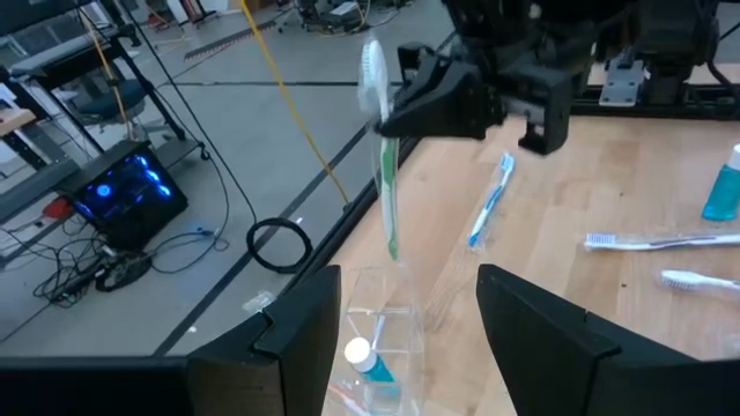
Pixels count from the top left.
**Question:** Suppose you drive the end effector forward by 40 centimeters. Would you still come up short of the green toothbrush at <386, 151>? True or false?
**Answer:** false

